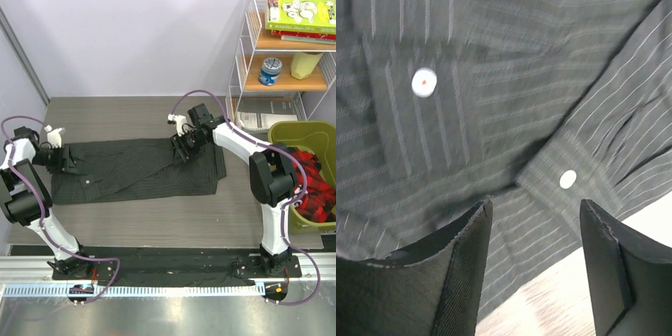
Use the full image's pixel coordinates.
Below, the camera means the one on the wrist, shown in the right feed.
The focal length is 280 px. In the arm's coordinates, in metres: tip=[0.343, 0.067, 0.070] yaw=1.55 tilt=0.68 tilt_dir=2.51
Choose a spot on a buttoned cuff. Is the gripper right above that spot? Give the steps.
Buttoned cuff: pixel (567, 178)
Going straight down, the gripper lands at: (508, 174)
Error right in the image ≈ 0.045 m
Error up in the image ≈ -0.011 m
Image right, in the arm's axes = (cos(yaw), sin(yaw)) = (cos(1.55), sin(1.55)) = (0.021, 1.000)
Image up, in the arm's axes = (-sin(yaw), cos(yaw)) = (-1.000, 0.021)
Move = error right × image right + error up × image up = 0.045 × (0.021, 1.000) + (-0.011) × (-1.000, 0.021) = (0.012, 0.045) m
Goal = tip + move = (0.343, 0.067) + (0.012, 0.045) = (0.355, 0.112) m
Length of the move = √(0.012² + 0.045²) = 0.047 m
Lined up (within 0.02 m)? 0.047 ≥ 0.02, so no
